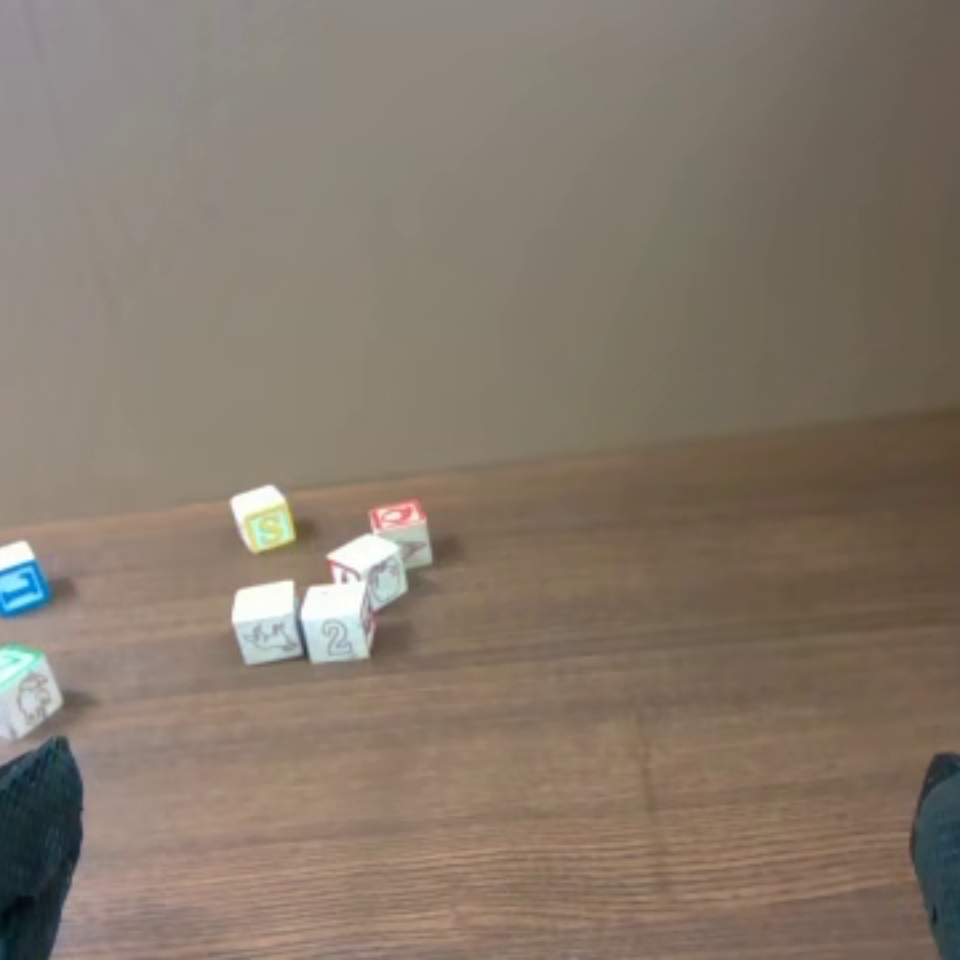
1. How far ahead of your fingertips is the neighbour cube at [12, 692], counting only the way the gripper faces? Use cm. Just the number.
25.5
2. left or right of the jaws: the neighbour cube at [12, 692]
left
